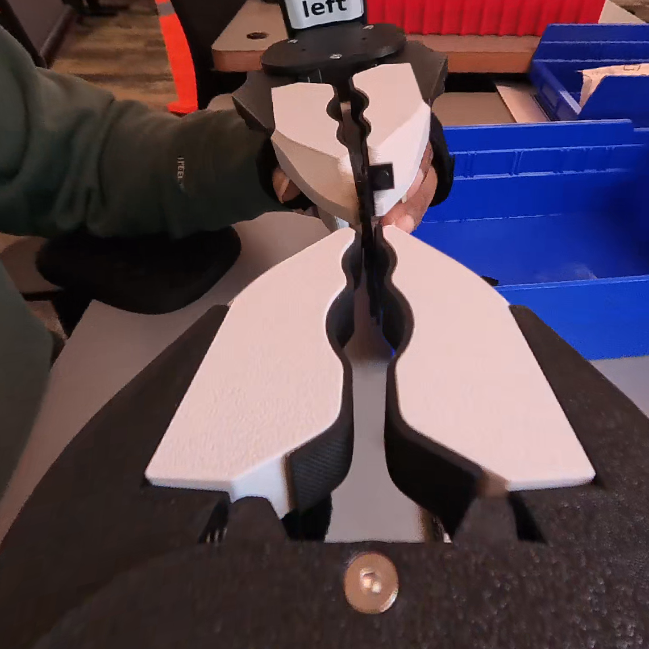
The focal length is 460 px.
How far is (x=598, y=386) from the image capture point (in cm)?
7.5

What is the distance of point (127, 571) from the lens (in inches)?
2.42

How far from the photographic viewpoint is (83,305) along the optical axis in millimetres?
478

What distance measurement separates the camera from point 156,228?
1.376 ft

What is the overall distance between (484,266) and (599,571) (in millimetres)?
389

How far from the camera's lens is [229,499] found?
6.8cm

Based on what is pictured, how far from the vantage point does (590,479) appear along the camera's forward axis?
6.4 cm

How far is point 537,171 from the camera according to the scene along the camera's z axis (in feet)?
1.39

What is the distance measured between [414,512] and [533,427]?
0.24 metres

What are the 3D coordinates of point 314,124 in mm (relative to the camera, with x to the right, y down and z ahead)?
(-3, -75, 163)

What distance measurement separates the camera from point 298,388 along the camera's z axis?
8.1 cm

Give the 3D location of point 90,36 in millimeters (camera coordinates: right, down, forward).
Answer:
(-1738, -2189, 3377)

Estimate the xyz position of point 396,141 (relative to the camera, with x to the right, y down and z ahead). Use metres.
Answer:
(0.025, -0.063, 0.147)

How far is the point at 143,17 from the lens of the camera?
3.68 metres
